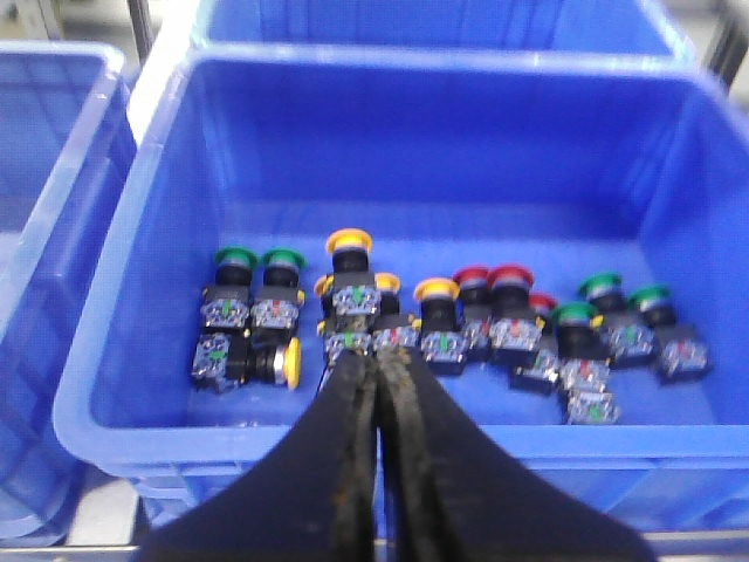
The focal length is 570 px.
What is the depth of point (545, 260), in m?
0.539
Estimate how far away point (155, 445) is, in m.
0.249
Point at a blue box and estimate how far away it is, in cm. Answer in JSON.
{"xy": [620, 28], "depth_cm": 58.3}
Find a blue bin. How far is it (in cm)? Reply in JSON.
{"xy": [40, 155], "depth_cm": 50.4}
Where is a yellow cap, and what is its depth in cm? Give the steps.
Location: (346, 237)
Opposite edges: (326, 241), (371, 240)
Apparent span = sqrt((371 - 326)^2 + (241 - 240)^2) = 45 px
Actual span ≈ 3.6 cm
Distance = focal length * actual span / apparent span = 570 * 3.6 / 45 = 45.6 cm
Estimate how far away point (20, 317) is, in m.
0.300
